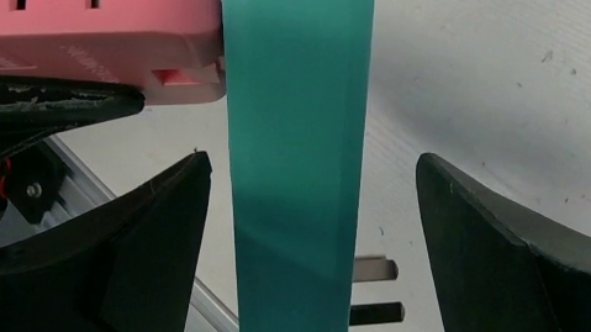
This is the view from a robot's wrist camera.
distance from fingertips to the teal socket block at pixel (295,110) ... 51 mm
